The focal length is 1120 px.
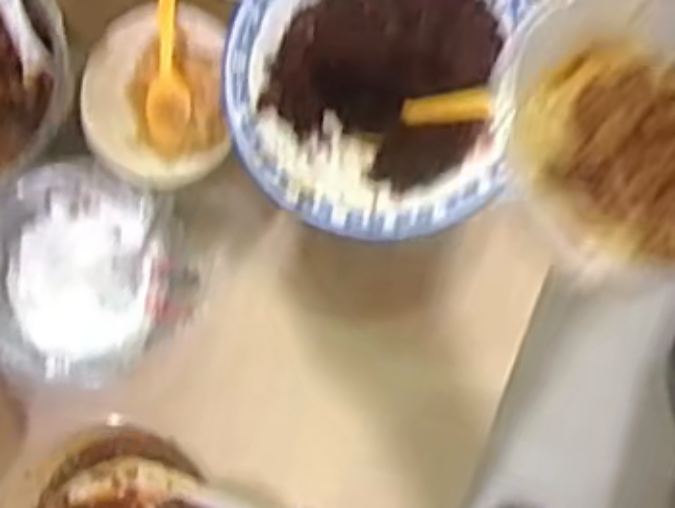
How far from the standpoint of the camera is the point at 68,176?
2.340 ft

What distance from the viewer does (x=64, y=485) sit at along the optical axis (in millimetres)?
523

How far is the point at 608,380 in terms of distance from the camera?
1.447 metres

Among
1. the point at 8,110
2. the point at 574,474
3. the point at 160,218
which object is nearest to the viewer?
the point at 160,218

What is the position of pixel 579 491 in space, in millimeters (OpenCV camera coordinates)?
(309, 303, 1427)

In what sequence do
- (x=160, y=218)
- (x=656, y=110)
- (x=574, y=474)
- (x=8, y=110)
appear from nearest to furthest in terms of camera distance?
(x=656, y=110), (x=160, y=218), (x=8, y=110), (x=574, y=474)

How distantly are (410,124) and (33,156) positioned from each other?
23.7cm

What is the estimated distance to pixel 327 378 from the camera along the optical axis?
0.751m

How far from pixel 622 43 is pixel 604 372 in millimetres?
1025

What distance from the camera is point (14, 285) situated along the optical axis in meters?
0.718

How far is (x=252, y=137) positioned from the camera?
0.697 metres

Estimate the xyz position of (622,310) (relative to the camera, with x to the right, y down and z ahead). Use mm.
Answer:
(366, 73, 1440)

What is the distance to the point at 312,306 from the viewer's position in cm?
75.4

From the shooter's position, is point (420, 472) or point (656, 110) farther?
point (420, 472)

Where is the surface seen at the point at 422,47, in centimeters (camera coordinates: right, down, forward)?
(5.3, -12.9, 70.0)

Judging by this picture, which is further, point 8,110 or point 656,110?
point 8,110

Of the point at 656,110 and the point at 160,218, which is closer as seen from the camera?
the point at 656,110

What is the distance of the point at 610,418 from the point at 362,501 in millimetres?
781

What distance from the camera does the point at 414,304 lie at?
0.749m

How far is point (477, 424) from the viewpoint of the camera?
0.735 meters

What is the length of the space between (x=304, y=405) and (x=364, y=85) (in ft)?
0.704

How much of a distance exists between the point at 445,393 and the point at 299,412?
98 mm

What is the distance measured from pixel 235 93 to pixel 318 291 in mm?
146
